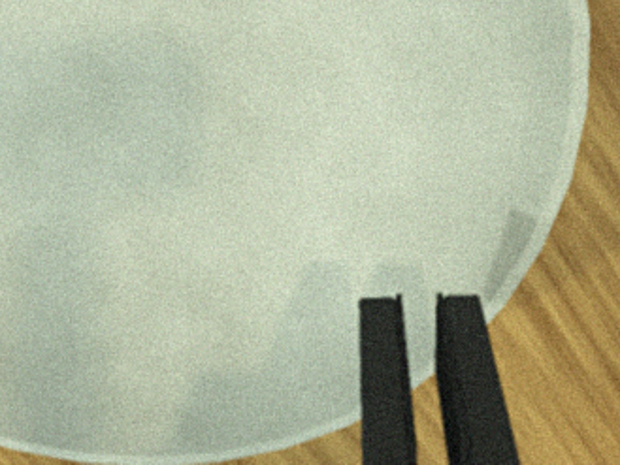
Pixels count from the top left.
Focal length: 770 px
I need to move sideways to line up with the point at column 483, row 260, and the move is 16 mm to the right.
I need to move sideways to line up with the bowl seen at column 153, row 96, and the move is 57 mm to the left.
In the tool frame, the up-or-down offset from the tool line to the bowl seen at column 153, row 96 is 27 mm up.
